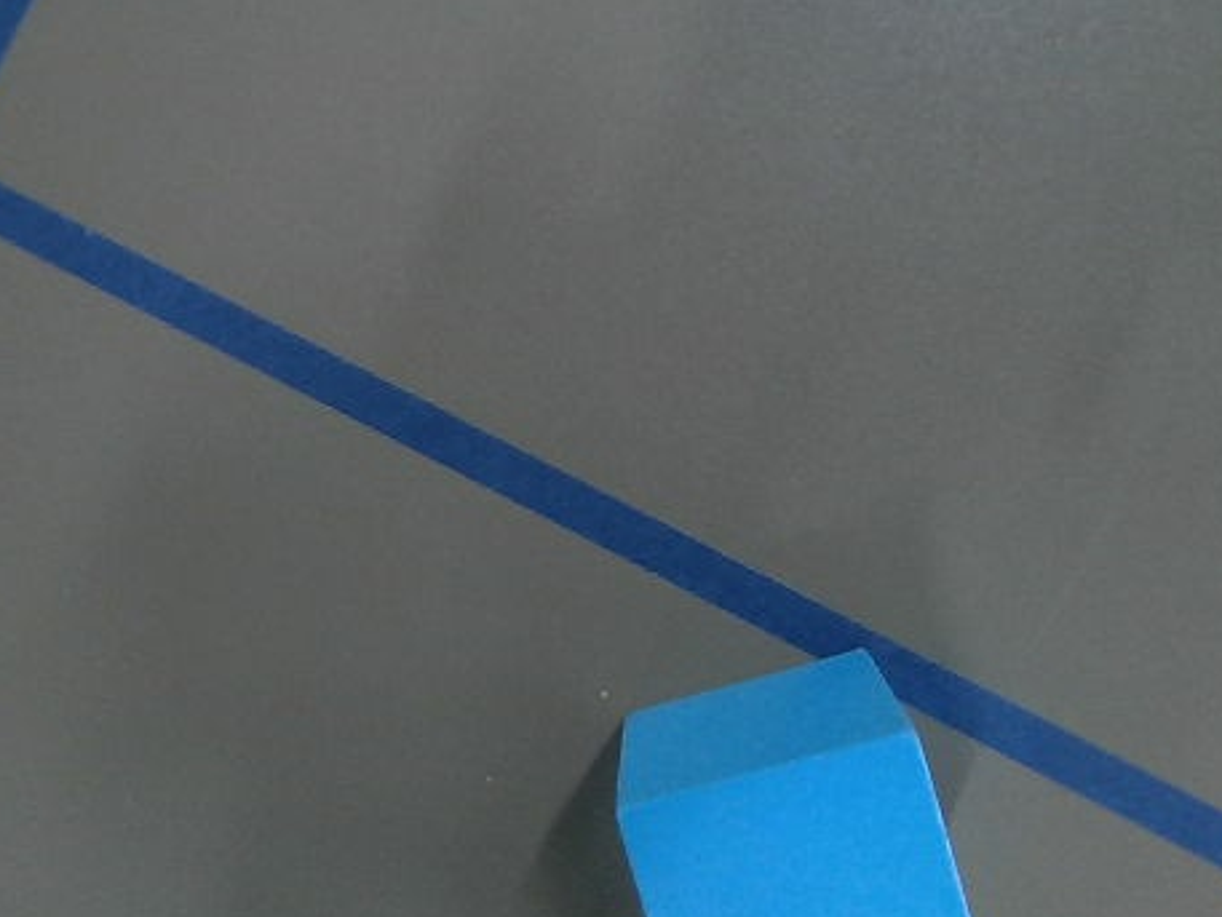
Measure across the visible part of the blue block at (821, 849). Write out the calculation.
Actual size ~ 4.8 cm
Endpoints: (642, 899), (939, 817)
Size in the image = sqrt((939 - 642)**2 + (899 - 817)**2) = 308 px
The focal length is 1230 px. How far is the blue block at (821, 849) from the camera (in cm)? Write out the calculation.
Depth = focal length * actual size / size in the image = 1230 * 4.8 / 308 = 19.2 cm
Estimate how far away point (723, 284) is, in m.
0.246
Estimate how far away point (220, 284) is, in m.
0.249
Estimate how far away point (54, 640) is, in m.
0.252
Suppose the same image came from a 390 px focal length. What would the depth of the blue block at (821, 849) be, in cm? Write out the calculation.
Depth = focal length * actual size / size in the image = 390 * 4.8 / 308 = 6.1 cm
